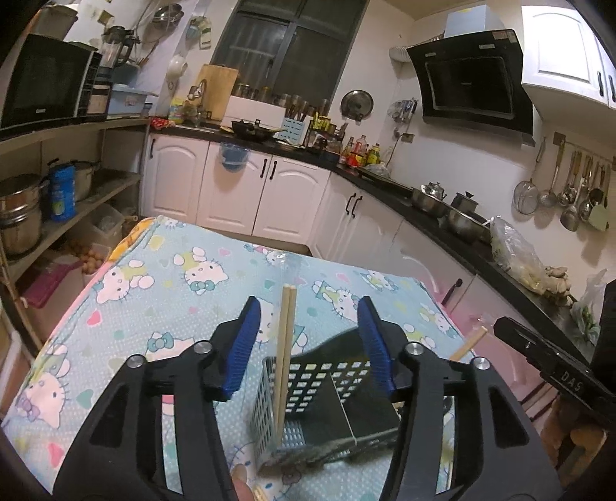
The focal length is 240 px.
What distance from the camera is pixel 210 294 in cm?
36.4

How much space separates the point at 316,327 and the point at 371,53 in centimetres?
235.9

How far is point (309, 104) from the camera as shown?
1804 millimetres

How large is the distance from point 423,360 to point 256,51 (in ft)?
7.81

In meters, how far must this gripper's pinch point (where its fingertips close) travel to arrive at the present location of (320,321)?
0.28

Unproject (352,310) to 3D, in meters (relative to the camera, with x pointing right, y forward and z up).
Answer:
(0.087, 0.450, -0.127)

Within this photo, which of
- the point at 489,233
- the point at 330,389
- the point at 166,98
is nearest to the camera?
the point at 330,389

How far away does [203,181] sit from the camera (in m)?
1.36

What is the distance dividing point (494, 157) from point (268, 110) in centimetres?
168.4

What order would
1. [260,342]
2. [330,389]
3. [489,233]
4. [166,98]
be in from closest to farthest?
[330,389] → [260,342] → [489,233] → [166,98]

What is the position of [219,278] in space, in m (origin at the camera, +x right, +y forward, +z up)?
(-0.160, 0.406, -0.059)

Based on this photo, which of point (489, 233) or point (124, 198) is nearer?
point (489, 233)

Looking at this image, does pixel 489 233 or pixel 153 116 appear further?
pixel 153 116

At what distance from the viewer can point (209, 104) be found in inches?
59.88

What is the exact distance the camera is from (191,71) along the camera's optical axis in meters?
1.37

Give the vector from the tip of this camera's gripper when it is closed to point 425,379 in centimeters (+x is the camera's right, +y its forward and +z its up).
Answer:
(3.7, -7.1, -0.7)

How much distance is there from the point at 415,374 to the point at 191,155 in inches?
60.41

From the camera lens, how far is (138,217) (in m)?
1.27

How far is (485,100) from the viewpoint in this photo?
80.7 cm

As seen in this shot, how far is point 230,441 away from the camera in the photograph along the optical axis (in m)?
0.17

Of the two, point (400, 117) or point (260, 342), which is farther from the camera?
point (400, 117)

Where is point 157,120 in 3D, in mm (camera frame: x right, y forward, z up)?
(-924, 1097, 772)

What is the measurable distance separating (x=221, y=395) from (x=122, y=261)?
0.41 metres

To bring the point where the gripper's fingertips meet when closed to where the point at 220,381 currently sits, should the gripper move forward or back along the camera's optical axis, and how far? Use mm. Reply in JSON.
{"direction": "back", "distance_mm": 65}

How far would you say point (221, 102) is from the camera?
61.37 inches

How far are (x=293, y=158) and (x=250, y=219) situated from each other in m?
0.50

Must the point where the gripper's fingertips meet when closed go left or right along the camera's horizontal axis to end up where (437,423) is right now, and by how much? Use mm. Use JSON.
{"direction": "right", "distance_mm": 35}
